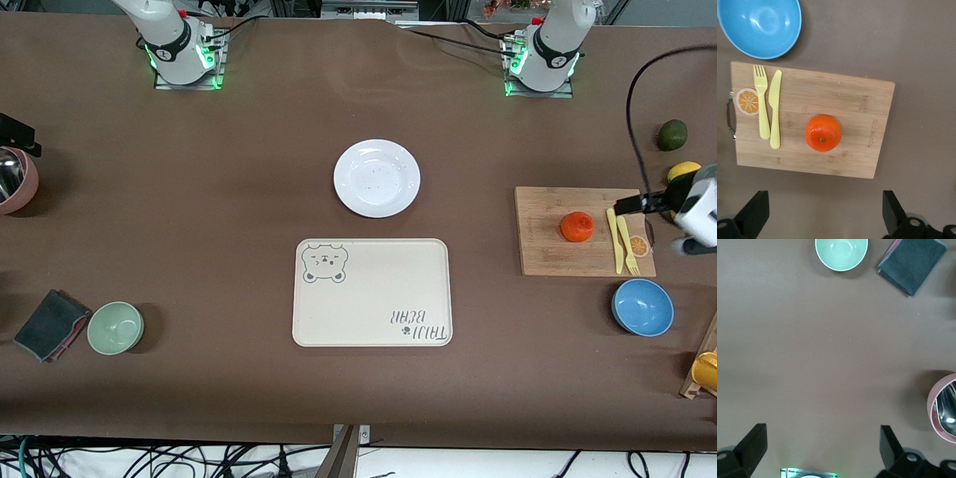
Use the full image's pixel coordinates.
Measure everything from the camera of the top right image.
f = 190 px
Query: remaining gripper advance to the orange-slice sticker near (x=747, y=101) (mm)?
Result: 245 mm or so.
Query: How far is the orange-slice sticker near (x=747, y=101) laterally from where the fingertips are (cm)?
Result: 18.1 cm left.
